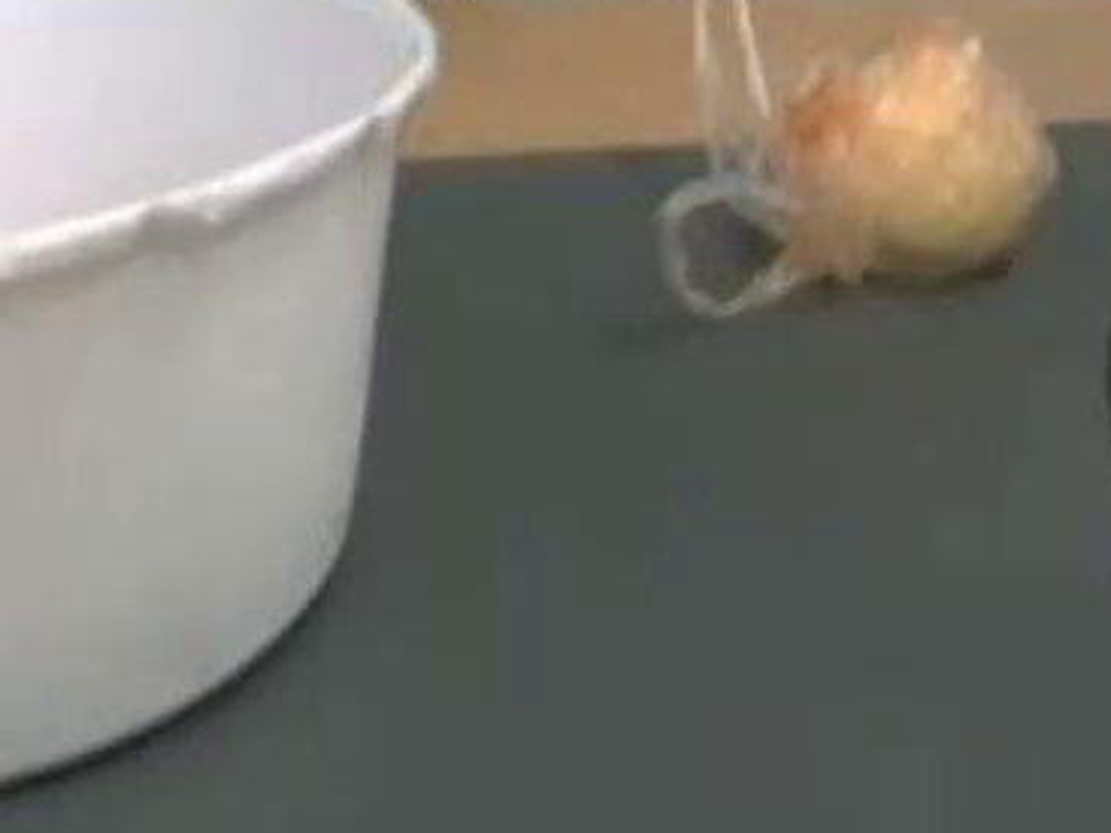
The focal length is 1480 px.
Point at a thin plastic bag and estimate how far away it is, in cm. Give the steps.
Pixel: (906, 165)
Opposite edges: (705, 143), (1046, 196)
Span in pixels = √((1046 - 705)² + (196 - 143)²) = 345 px
True span ≈ 11.8 cm
Distance from the camera = focal length · true span / span in pixels = 1480 · 11.8 / 345 = 50.6 cm
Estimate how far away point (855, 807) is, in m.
0.29
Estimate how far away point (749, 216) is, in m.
0.51
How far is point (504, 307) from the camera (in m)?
0.47
